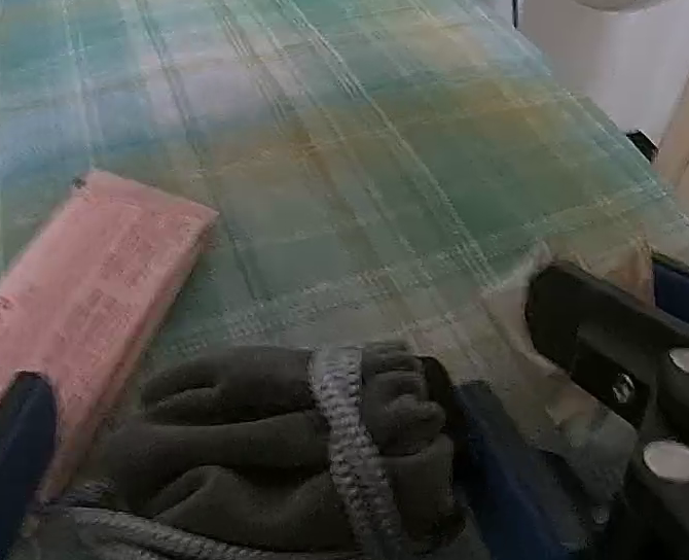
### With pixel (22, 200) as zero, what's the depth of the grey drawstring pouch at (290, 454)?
about -0.069 meters

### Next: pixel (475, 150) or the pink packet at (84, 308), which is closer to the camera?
the pink packet at (84, 308)

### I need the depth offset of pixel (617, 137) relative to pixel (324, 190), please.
about 0.028 meters

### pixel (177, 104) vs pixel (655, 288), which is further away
pixel (177, 104)

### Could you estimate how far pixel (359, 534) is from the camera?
about 0.091 meters

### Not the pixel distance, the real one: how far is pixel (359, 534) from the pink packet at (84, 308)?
about 0.081 meters

